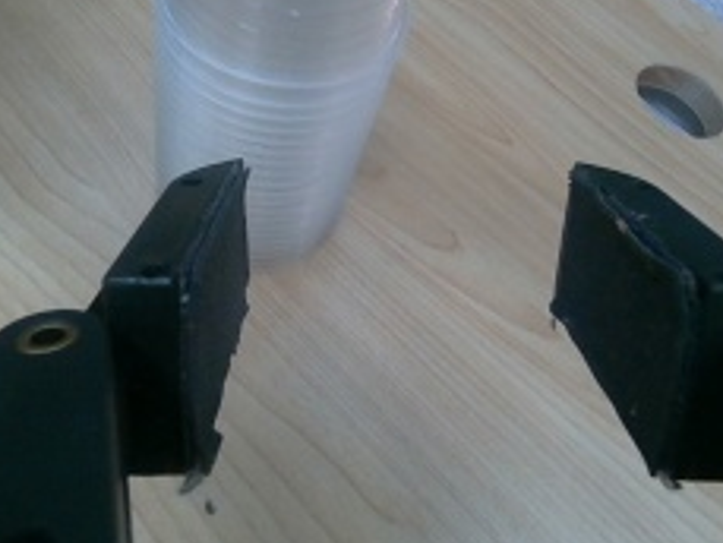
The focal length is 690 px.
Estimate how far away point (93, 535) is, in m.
0.047
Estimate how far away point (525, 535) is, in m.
0.218
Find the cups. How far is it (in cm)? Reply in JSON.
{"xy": [285, 29], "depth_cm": 16.3}
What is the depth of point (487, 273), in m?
0.271
